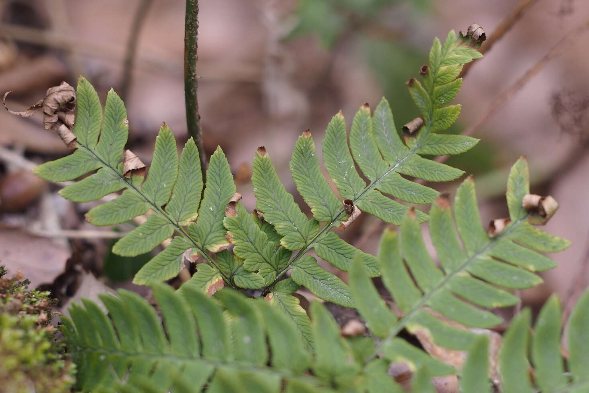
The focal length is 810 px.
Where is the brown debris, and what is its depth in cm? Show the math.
Position in the image: (50, 105)
Edges: (13, 114), (75, 97)
Size in the image = √((75 − 13)² + (114 − 97)²) = 64 px
Actual size ≈ 1.5 cm
Distance = focal length × actual size ÷ size in the image = 810 × 1.5 ÷ 64 = 19.0 cm
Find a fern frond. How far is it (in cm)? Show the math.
Position in the image: (276, 207)
Edges: (88, 217), (474, 144)
Size in the image = √((474 − 88)² + (217 − 144)²) = 393 px
Actual size ≈ 9.6 cm
Distance = focal length × actual size ÷ size in the image = 810 × 9.6 ÷ 393 = 19.8 cm
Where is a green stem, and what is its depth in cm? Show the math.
Position in the image: (161, 212)
Edges: (79, 141), (234, 285)
Size in the image = √((234 − 79)² + (285 − 141)²) = 212 px
Actual size ≈ 5.2 cm
Distance = focal length × actual size ÷ size in the image = 810 × 5.2 ÷ 212 = 19.9 cm
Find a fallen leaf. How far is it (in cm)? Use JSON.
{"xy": [19, 249], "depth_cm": 24.4}
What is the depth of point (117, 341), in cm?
18.0
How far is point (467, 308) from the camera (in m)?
0.180
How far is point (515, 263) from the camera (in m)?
0.186
